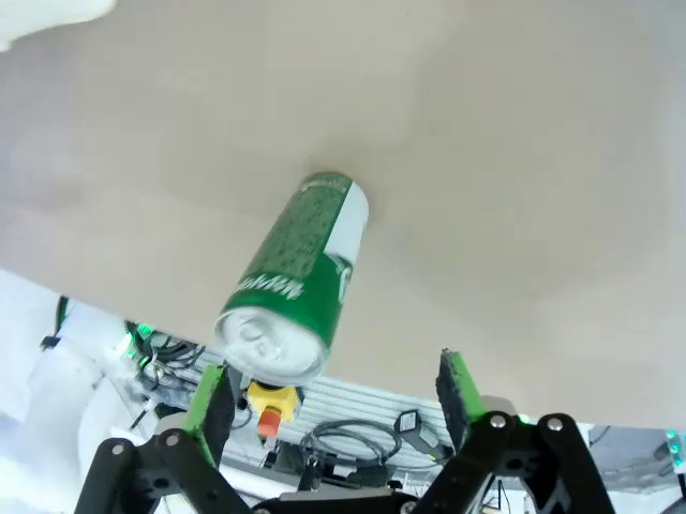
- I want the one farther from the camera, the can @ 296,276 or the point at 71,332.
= point at 71,332
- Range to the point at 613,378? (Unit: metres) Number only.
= 0.330
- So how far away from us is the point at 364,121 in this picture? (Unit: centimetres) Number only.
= 22.6
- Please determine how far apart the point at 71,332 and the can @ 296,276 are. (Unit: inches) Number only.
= 21.7
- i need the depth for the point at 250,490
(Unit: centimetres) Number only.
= 83.2
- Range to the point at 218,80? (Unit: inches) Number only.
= 8.7
